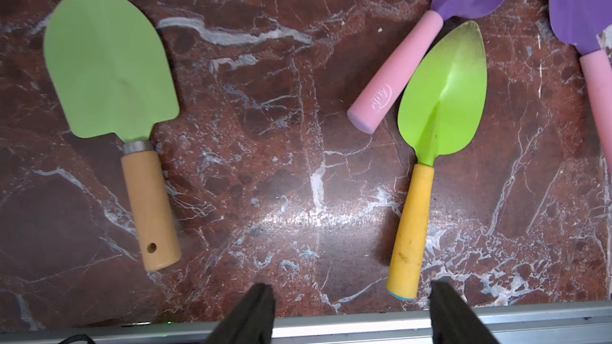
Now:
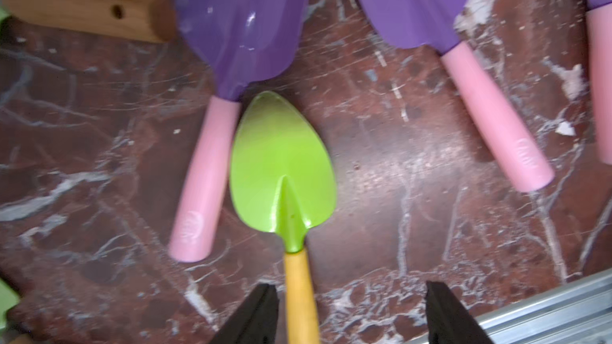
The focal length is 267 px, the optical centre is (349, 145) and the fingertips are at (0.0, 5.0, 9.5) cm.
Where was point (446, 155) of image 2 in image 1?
[557, 138]
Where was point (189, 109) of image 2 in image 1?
[397, 17]
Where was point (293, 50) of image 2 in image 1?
[498, 5]
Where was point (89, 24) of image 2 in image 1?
out of view
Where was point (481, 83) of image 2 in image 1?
[610, 80]
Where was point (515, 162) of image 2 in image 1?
out of view
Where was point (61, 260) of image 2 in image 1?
[230, 97]
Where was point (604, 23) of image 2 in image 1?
out of view
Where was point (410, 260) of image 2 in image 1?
[500, 221]
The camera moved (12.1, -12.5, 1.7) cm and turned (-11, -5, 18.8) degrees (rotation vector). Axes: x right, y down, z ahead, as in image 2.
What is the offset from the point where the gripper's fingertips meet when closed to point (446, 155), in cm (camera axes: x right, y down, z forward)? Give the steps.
Same point in image 1: (557, 138)
Lens distortion: small
Without the rotation = (557, 138) rotated by (11, 5, -18.8) degrees = (585, 3)
Disparity in y = 3 - 155 = -152 px
Pixels from centre = 3 - 145 = -142 px
Depth = (focal length * move down - pixels from centre * move ahead) / disparity = (267 * (-12.5) - (-142) * 1.7) / (-152) = (-3337.5 - (-241.4)) / (-152) = -3096.1 / (-152) = 20.4 cm
Right of the camera = (x - centre x) * depth / focal length = (446 - 349) * 20.4 / 267 = 7.4 cm
Down from the camera = (y - centre y) * depth / focal length = (155 - 145) * 20.4 / 267 = 0.8 cm
From the fingertips = (right, down, depth) - fingertips = (7.4, 0.8, 20.4) - (0.0, 5.0, 9.5) = (7.4, -4.2, 10.9) cm
Would the fingertips close on that exact spot? no
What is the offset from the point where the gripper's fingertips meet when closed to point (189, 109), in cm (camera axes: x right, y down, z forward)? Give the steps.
Same point in image 1: (397, 17)
Lens distortion: small
Without the rotation = (397, 17) rotated by (11, 5, -18.8) degrees = (369, -70)
Disparity in x = 369 - 189 = 180 px
Pixels from centre = 369 - 349 = 20 px
Depth = (focal length * move right - pixels from centre * move ahead) / disparity = (267 * 12.1 - 20 * 1.7) / 180 = (3230.7 - 34) / 180 = 3196.7 / 180 = 17.8 cm
Right of the camera = (x - centre x) * depth / focal length = (189 - 349) * 17.8 / 267 = -10.7 cm
Down from the camera = (y - centre y) * depth / focal length = (109 - 145) * 17.8 / 267 = -2.4 cm
From the fingertips = (right, down, depth) - fingertips = (-10.7, -2.4, 17.8) - (0.0, 5.0, 9.5) = (-10.7, -7.4, 8.3) cm
Would the fingertips close on that exact spot? no
